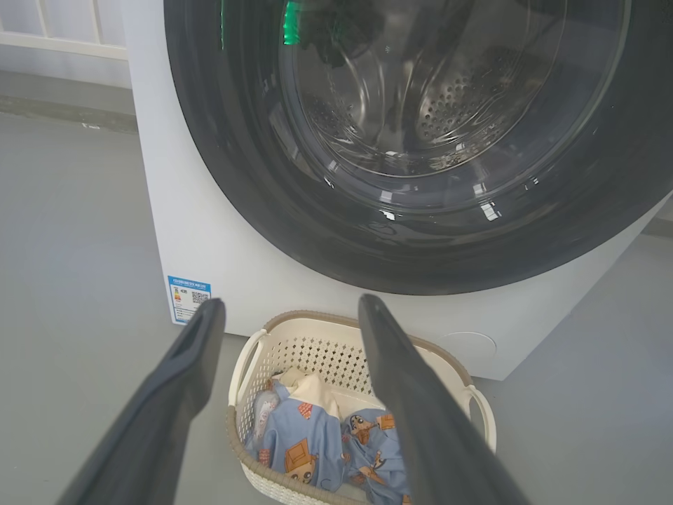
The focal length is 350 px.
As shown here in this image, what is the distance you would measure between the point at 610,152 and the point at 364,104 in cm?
23.7

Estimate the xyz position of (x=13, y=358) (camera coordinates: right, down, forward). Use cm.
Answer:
(-48.6, 16.2, 47.1)

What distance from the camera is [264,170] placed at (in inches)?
14.11

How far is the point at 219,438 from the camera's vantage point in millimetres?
461

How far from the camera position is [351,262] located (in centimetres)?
41.4

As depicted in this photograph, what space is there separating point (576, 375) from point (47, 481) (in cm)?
85.0

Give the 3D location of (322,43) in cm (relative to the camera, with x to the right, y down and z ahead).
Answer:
(-1.4, -20.7, 33.9)

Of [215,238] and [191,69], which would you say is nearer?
[191,69]

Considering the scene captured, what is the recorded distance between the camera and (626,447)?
23.19 inches

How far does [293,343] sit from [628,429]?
1.919 feet

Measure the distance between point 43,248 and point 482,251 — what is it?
798 mm

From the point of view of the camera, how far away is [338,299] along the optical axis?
1.686ft

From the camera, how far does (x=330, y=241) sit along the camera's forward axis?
40.1 cm

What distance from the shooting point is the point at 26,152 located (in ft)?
2.960

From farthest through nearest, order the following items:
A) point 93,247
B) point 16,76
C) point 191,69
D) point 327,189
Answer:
1. point 16,76
2. point 93,247
3. point 327,189
4. point 191,69

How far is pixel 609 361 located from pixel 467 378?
46.9cm

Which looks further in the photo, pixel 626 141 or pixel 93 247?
pixel 93 247

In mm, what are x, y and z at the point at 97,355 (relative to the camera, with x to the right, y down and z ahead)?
(-372, 162, 509)

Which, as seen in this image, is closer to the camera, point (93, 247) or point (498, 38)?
point (498, 38)

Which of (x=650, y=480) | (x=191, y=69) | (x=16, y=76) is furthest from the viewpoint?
(x=16, y=76)

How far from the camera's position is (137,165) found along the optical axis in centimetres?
95.7

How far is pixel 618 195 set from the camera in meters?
0.350

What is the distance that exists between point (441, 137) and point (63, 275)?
27.21 inches
